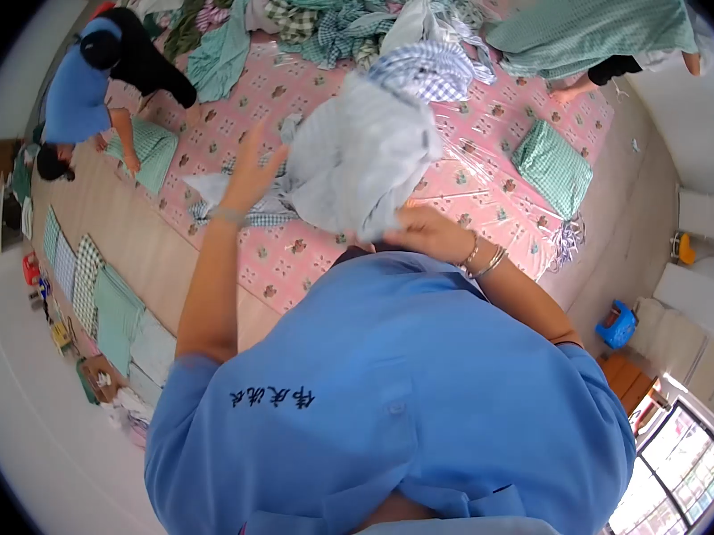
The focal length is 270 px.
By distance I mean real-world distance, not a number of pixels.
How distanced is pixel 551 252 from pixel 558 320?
1323 mm

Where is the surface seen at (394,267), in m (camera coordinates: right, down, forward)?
(0.056, 0.000, 0.404)

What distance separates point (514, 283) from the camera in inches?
12.28

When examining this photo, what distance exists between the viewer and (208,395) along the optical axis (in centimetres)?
18.5

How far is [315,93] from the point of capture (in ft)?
3.796

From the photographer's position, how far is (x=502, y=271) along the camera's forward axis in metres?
0.321

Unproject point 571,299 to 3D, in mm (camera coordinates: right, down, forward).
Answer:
(1659, 250, 1633)

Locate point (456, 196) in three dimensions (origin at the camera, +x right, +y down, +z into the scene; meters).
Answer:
(0.483, -0.350, 1.245)

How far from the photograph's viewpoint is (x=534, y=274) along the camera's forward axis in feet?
4.327

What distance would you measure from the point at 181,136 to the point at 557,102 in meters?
2.248

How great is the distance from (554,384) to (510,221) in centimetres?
131.4

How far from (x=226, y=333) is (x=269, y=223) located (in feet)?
3.508

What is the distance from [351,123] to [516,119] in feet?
4.213

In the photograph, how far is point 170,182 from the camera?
128.6 cm

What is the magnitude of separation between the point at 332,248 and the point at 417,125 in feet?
3.279

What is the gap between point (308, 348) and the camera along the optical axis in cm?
22.1

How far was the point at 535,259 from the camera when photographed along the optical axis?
4.259ft

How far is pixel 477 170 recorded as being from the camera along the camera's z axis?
1209 mm
